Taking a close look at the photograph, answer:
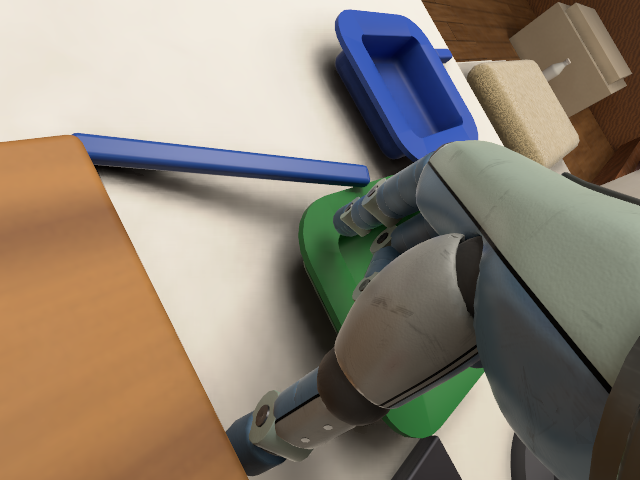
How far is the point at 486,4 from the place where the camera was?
3364mm

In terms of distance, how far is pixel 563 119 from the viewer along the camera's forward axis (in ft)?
3.528

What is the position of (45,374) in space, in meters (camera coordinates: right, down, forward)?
(-0.053, 0.026, 0.080)

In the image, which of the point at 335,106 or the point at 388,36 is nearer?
the point at 335,106

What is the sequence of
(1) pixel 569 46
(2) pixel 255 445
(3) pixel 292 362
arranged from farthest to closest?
(1) pixel 569 46, (3) pixel 292 362, (2) pixel 255 445

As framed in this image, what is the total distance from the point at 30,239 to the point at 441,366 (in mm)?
87

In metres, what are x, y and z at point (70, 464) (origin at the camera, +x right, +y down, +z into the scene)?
(-0.047, 0.042, 0.077)

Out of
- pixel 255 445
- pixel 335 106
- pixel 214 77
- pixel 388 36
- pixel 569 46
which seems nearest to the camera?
pixel 255 445

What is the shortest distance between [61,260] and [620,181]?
1.255 meters

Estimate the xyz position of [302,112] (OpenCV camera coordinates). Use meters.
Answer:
(-0.011, -0.083, 0.269)

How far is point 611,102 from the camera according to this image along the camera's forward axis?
164.19 inches

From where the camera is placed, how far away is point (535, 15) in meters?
4.342

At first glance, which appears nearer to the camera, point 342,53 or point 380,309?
point 380,309

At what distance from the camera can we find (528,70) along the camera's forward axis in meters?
1.040

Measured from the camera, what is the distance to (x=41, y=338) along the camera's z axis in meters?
0.081

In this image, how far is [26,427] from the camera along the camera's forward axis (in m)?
0.075

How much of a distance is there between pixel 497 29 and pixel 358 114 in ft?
12.003

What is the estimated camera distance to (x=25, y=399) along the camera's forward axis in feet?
0.251

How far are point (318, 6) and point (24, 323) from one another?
0.324 meters

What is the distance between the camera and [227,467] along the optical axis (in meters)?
0.094

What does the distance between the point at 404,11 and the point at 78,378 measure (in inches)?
17.88

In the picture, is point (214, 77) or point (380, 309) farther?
point (214, 77)

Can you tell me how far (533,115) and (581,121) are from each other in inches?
144.31
